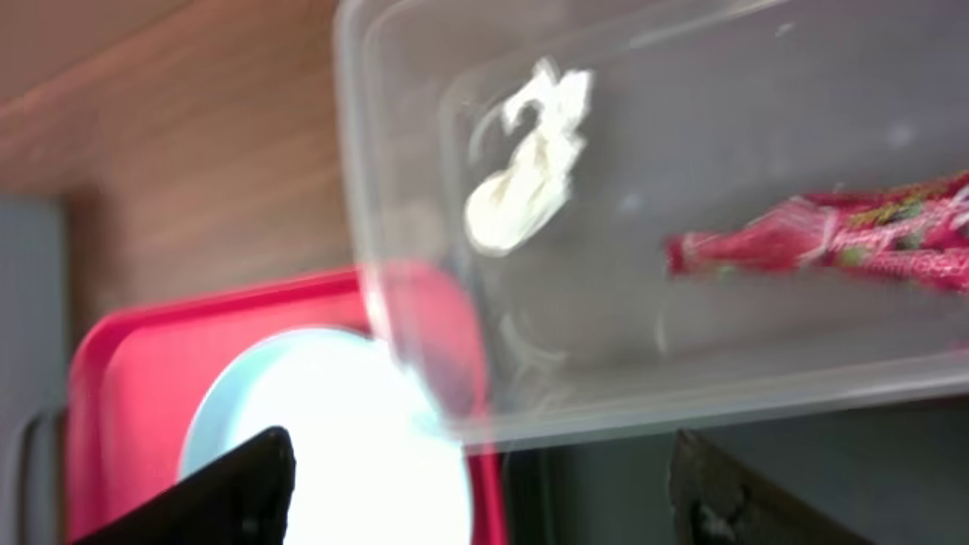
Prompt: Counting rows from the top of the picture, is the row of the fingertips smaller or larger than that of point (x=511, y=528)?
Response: smaller

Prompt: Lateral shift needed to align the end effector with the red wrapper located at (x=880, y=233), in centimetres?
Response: 17.2cm to the right

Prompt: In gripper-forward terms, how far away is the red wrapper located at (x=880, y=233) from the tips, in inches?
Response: 5.0in

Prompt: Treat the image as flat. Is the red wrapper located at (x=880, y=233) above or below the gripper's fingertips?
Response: above

